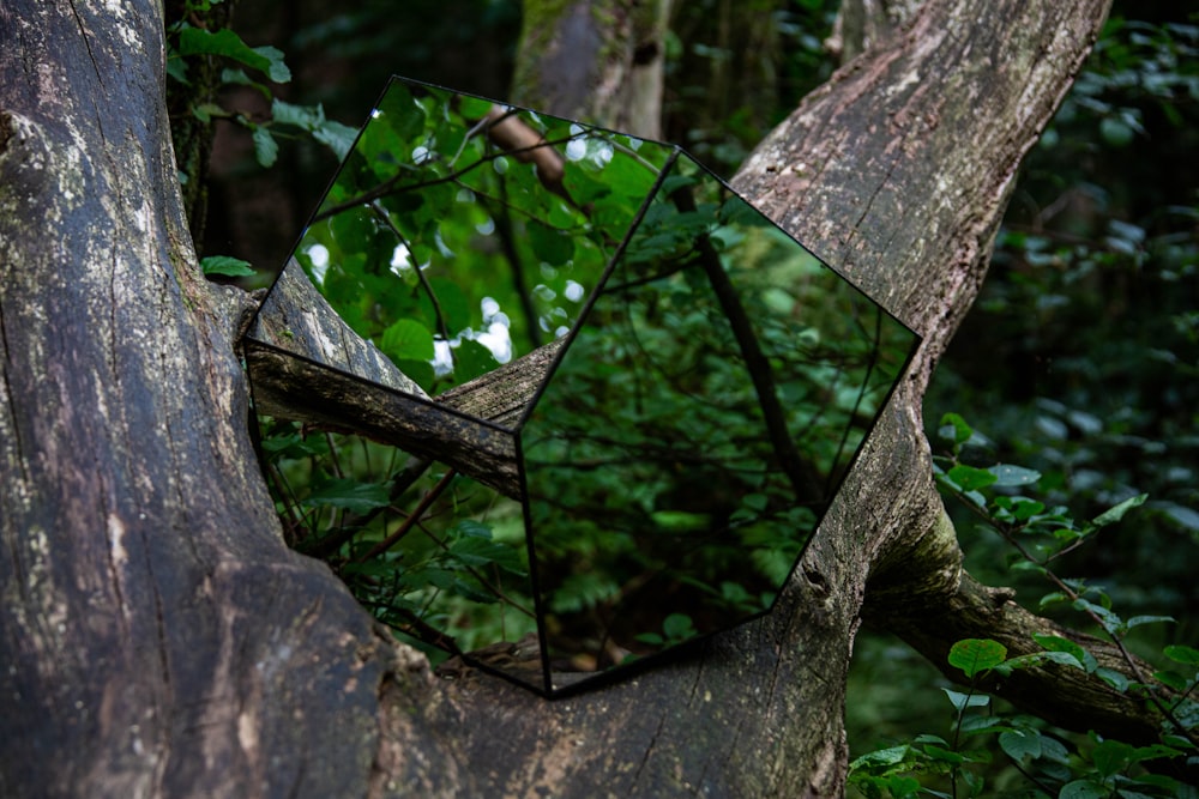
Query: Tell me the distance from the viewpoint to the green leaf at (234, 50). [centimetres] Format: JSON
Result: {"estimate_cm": 95.9}
